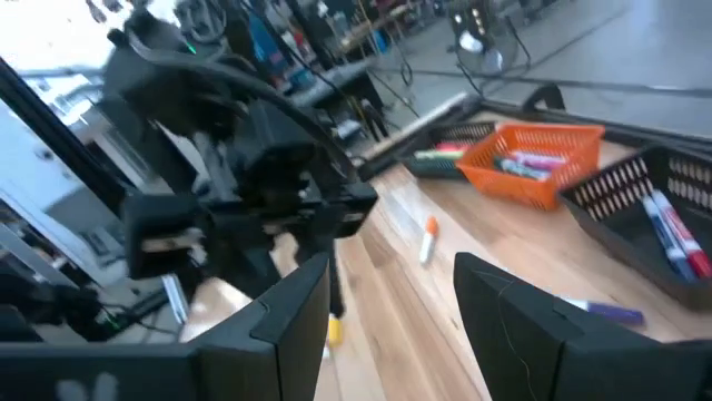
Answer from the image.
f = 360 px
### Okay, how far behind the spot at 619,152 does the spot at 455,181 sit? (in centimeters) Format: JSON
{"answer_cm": 14.3}

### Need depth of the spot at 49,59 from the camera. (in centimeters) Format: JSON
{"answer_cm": 340.0}

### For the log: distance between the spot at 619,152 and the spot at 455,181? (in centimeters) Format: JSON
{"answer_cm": 22.2}

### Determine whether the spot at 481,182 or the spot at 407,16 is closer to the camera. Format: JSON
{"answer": "spot at 481,182"}

